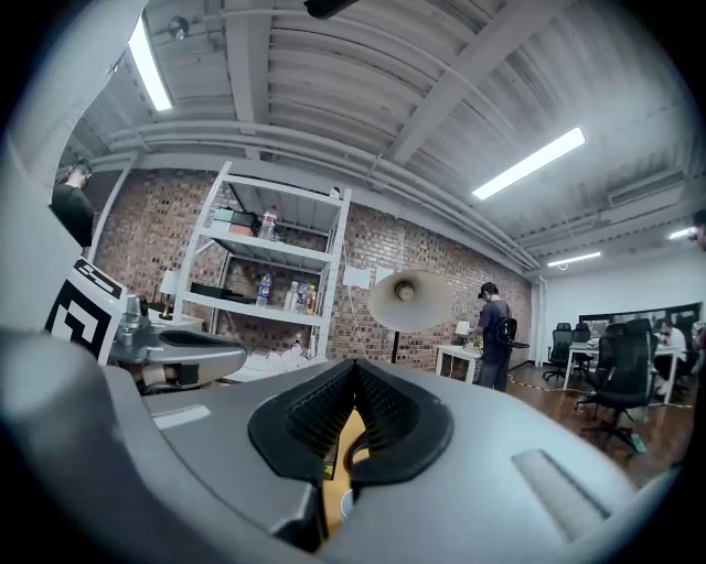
(1) Going by depth from the camera, is pixel (456, 181) the nearer one relative to pixel (212, 364)?
Solution: no
(2) Pixel (448, 314) or pixel (241, 159), which one's closer?
Solution: pixel (448, 314)
(3) Which is closer to the camera if you compare pixel (383, 236) and pixel (409, 179)?
Solution: pixel (409, 179)
(4) Distance of pixel (355, 274) from the lens in feet? Just the number.
Solution: 5.7
